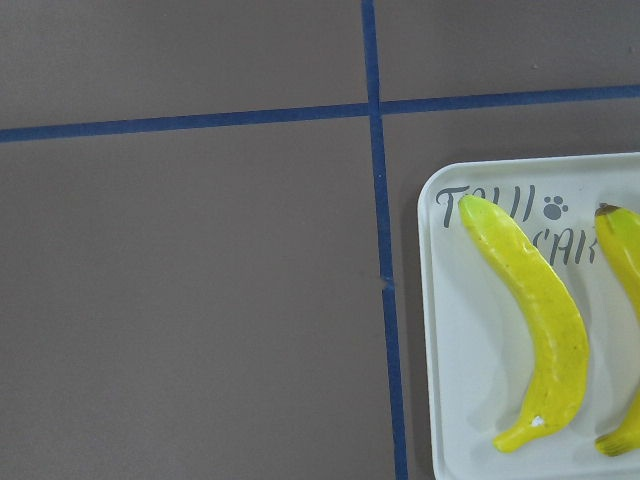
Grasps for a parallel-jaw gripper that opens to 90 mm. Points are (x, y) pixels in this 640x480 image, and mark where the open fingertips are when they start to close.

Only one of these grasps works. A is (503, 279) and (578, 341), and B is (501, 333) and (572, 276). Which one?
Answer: B

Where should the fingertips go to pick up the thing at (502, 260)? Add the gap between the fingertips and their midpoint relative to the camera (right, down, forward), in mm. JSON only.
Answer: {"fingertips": [[505, 320], [580, 306]], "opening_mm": 60, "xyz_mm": [174, 56, 364]}

